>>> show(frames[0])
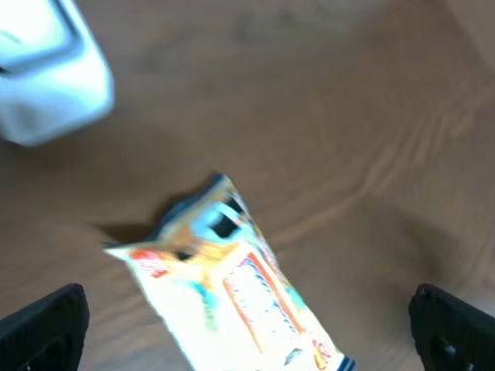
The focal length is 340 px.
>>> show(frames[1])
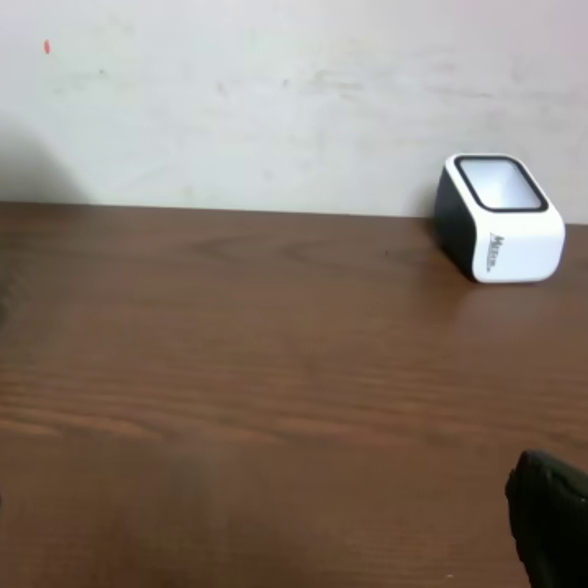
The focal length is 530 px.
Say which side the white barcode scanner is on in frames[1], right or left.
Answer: right
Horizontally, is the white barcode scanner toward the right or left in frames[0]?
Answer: left
